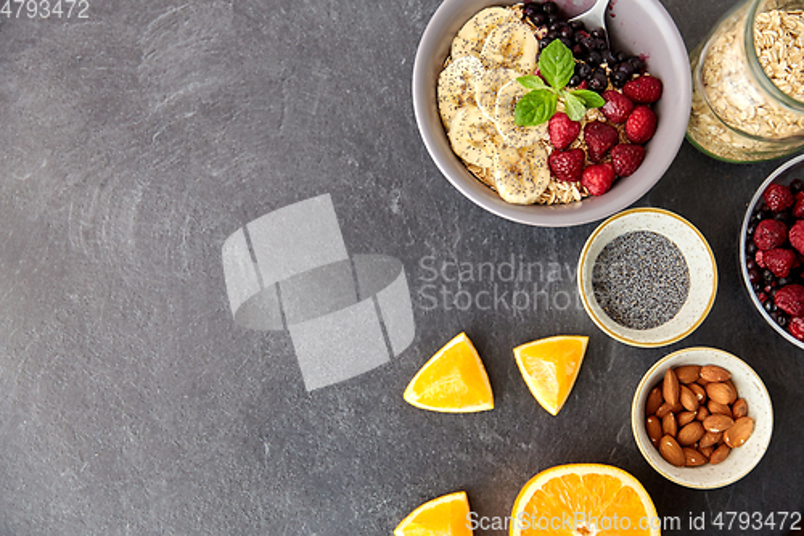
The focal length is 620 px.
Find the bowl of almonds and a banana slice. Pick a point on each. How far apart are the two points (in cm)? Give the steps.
Bowl of almonds: pixel (701, 417), depth ≈ 34.9 cm
Banana slice: pixel (457, 87), depth ≈ 33.1 cm
Difference across the image ≈ 22.9 cm
Depth difference = 34.9 - 33.1 = 1.8 cm
Distance = sqrt(difference across the image^2 + depth difference^2) = sqrt(22.9^2 + 1.8^2) = 23.0 cm
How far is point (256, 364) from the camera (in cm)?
37.5
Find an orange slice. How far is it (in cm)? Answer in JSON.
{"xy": [584, 504], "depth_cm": 33.4}
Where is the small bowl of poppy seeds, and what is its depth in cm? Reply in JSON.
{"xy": [647, 277], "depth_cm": 35.6}
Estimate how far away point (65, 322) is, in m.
0.384
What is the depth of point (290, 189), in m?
0.376
